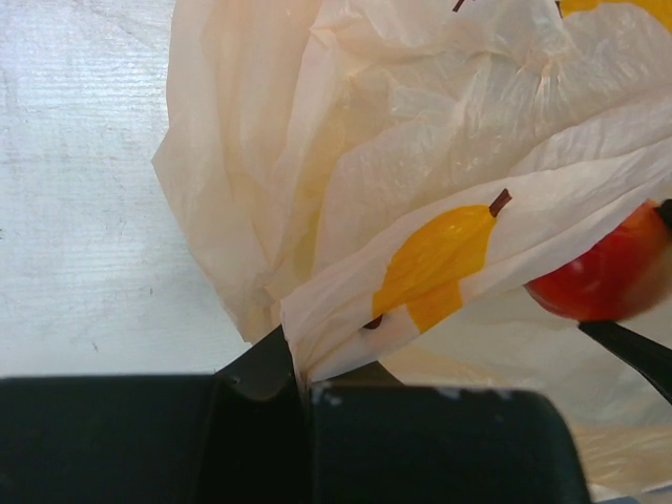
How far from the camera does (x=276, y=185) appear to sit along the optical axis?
0.230m

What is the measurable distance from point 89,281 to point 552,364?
0.952ft

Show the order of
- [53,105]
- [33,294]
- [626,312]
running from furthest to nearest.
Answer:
1. [33,294]
2. [53,105]
3. [626,312]

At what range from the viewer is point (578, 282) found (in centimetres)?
16.1

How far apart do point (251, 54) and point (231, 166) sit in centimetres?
6.1

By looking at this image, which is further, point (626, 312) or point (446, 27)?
point (446, 27)

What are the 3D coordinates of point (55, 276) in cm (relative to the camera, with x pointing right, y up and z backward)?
(-15.6, -1.1, -22.9)

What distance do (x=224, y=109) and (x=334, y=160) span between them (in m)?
0.066

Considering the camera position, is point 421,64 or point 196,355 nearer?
point 421,64

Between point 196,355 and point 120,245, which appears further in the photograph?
point 196,355

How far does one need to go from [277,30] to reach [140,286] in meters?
0.163

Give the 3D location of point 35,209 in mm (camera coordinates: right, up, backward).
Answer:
(-160, 25, -218)

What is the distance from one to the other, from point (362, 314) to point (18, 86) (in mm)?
218

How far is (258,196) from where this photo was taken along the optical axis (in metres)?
0.233

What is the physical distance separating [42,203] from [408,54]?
0.214 m

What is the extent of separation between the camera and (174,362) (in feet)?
0.848

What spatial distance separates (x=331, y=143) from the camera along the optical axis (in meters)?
0.228

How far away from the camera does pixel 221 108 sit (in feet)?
0.739

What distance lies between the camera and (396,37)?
0.735ft

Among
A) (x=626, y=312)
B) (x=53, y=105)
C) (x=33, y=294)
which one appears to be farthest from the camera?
(x=33, y=294)

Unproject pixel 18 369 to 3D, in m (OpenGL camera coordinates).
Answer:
(-0.183, -0.065, -0.237)

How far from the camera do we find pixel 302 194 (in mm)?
226

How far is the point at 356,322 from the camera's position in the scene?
9.8 cm
